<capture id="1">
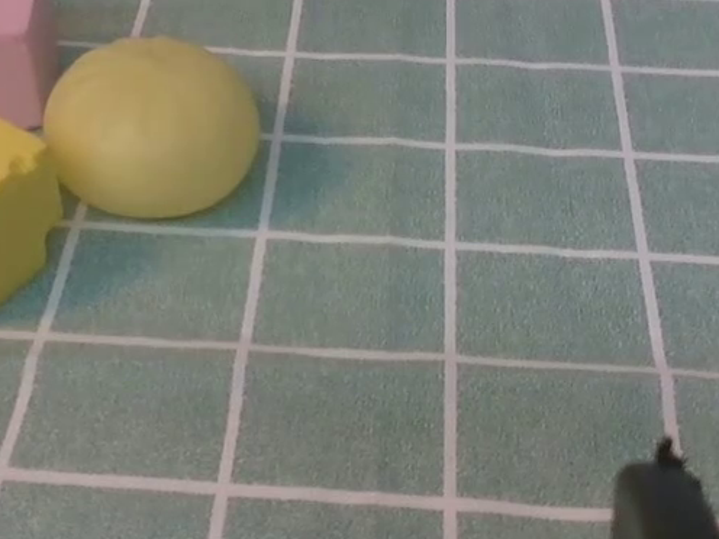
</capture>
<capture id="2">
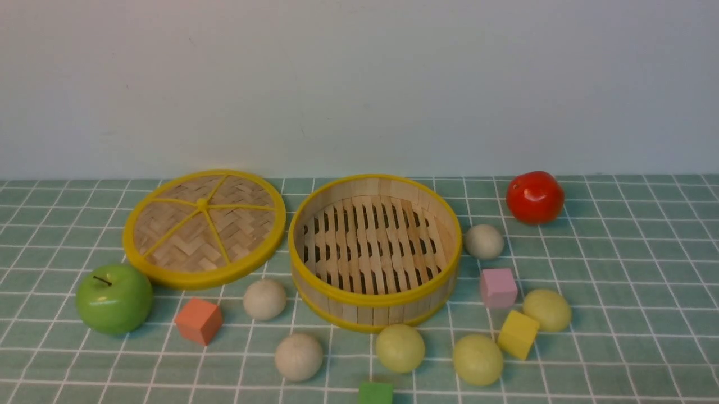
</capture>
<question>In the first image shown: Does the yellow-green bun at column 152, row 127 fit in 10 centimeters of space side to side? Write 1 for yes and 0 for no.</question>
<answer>1</answer>
